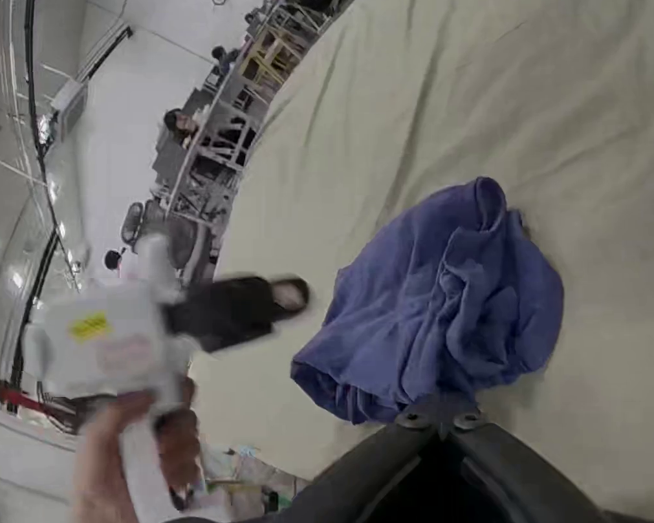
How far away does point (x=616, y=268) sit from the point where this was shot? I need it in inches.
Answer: Roughly 7.2 inches.
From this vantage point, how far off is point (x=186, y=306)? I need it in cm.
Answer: It's 27.3 centimeters away.
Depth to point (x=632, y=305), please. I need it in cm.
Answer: It's 16.8 centimeters away.
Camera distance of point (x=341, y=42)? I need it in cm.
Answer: Close to 100.4 centimeters.
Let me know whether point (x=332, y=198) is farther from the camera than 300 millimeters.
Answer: Yes.
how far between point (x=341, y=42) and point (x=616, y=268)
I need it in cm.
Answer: About 107.3 centimeters apart.
